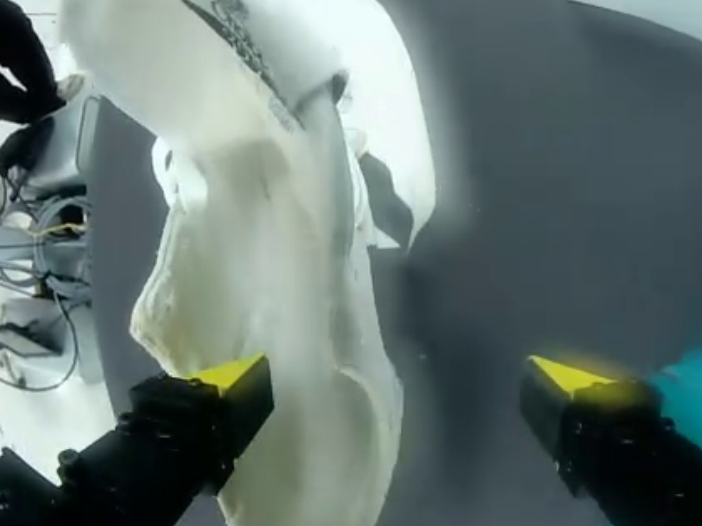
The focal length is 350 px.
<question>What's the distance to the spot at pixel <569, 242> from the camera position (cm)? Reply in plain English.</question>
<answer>Looking through the camera, the spot at pixel <569, 242> is about 18.4 cm away.</answer>
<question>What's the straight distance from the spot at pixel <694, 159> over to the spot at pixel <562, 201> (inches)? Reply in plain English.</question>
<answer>From the spot at pixel <694, 159> to the spot at pixel <562, 201> it is 5.9 in.</answer>
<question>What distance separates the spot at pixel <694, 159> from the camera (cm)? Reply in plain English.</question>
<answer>The distance from the camera to the spot at pixel <694, 159> is 17.0 cm.</answer>
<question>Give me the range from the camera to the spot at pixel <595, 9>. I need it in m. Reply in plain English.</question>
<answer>Measured from the camera, the spot at pixel <595, 9> is 0.172 m away.</answer>
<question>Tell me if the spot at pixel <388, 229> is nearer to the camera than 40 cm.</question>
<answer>yes</answer>
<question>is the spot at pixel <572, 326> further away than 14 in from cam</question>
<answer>no</answer>
